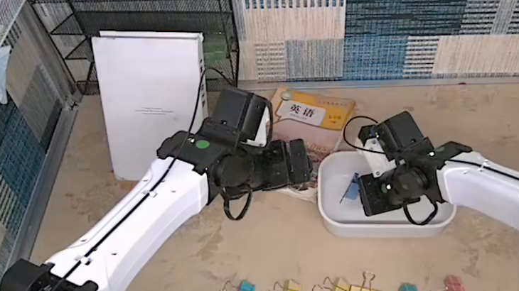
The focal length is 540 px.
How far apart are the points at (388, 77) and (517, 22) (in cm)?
30.2
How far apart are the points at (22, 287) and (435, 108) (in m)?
0.922
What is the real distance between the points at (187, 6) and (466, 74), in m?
0.648
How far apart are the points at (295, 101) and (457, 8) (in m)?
0.394
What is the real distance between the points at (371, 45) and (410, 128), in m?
0.438
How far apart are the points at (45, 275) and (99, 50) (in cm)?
51.2
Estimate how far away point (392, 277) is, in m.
0.944
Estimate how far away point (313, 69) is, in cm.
124.0
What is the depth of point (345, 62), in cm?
123.3
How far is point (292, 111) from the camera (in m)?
1.163
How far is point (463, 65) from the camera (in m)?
1.250
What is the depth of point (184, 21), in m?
1.125
